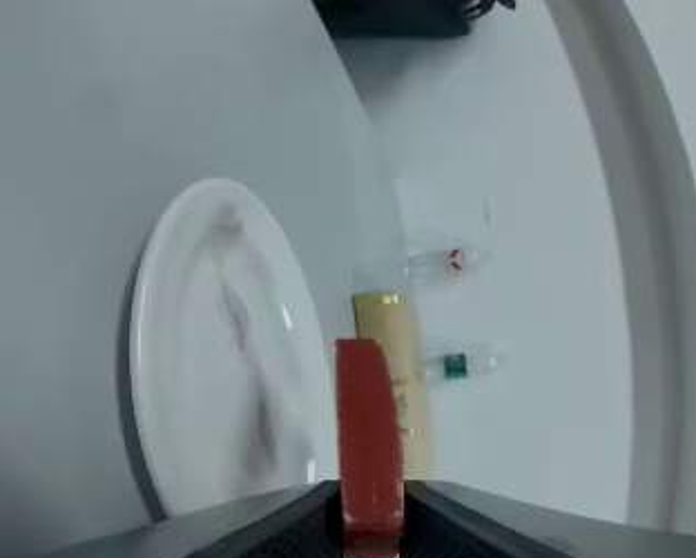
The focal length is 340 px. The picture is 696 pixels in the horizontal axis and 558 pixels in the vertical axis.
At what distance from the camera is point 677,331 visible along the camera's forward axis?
672 millimetres

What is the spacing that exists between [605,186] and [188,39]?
994 millimetres

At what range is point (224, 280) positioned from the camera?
127mm

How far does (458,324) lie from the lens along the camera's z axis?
84.2 centimetres

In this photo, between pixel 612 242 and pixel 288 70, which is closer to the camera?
pixel 288 70

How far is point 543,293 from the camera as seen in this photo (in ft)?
2.590

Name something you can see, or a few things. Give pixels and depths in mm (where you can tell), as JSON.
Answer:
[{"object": "plate", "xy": [219, 333], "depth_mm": 119}, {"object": "meat", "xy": [369, 427]}]

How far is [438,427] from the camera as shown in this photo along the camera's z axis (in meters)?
0.831

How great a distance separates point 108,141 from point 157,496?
105 mm

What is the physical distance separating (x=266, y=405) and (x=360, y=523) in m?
0.076

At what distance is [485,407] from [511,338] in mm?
196

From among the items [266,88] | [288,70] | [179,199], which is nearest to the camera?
[179,199]

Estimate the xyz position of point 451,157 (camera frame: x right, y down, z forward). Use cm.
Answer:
(27.8, -33.5, 87.9)

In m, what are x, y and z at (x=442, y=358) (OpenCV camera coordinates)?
(0.238, 0.197, 0.808)

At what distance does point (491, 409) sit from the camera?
2.619 feet

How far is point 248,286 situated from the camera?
0.141 meters

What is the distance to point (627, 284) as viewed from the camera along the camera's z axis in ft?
2.387

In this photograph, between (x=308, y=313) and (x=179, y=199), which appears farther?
(x=308, y=313)
